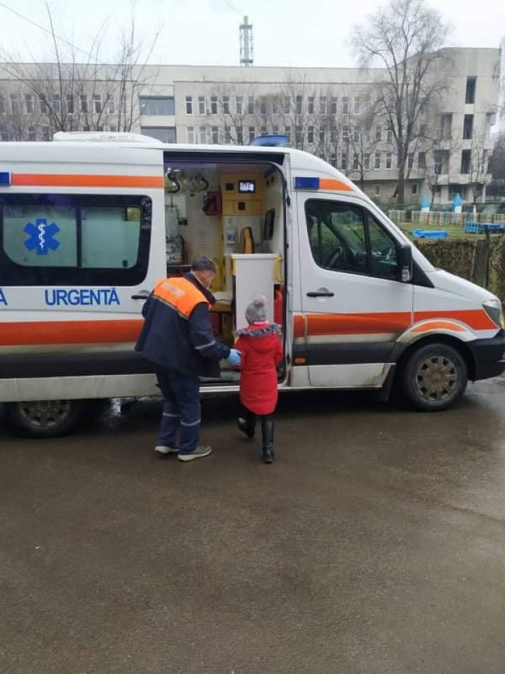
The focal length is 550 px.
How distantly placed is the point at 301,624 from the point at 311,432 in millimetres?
2659

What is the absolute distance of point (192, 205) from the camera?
7.12 meters

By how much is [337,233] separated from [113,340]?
233 cm

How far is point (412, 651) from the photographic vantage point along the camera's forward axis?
2.57m

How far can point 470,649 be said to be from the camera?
2.59 meters

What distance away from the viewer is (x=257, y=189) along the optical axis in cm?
674

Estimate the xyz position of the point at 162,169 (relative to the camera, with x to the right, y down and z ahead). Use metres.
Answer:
(-0.80, -1.48, 4.90)

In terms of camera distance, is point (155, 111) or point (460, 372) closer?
point (460, 372)

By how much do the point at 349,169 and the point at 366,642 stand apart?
62.9m

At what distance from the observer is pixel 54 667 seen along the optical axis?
247 cm

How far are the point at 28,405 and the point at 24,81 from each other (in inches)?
474

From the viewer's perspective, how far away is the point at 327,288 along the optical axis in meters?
5.30

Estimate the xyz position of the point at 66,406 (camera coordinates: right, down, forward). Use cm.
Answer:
(-172, 64, 511)

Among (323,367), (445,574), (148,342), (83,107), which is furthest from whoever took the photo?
(83,107)

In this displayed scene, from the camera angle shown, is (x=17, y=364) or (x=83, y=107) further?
(x=83, y=107)

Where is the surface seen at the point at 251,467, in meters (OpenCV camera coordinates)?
(-0.01, 1.08, 4.56)

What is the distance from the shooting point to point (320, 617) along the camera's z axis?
2795 mm

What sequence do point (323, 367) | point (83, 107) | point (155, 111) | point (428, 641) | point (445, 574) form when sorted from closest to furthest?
point (428, 641)
point (445, 574)
point (323, 367)
point (83, 107)
point (155, 111)

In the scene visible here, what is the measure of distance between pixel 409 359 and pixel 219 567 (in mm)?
3174

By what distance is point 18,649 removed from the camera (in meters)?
2.59

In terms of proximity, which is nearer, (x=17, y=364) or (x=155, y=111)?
(x=17, y=364)

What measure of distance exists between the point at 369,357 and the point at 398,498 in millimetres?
1725

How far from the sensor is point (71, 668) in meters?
2.47
